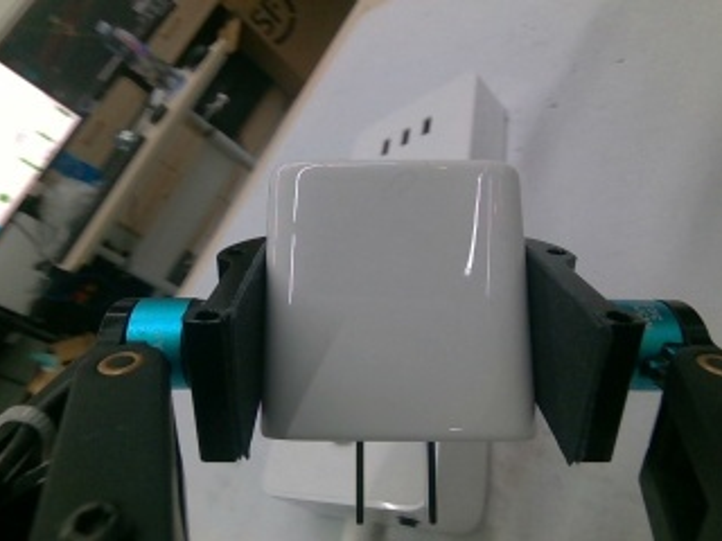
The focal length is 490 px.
the glossy white cube-shaped plastic charger at [398, 341]_width - 1.6 in
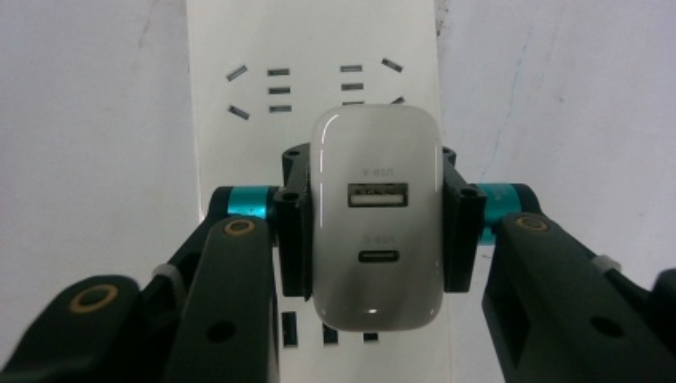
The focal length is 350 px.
the white charger at [377, 166]_width - 1.3 in
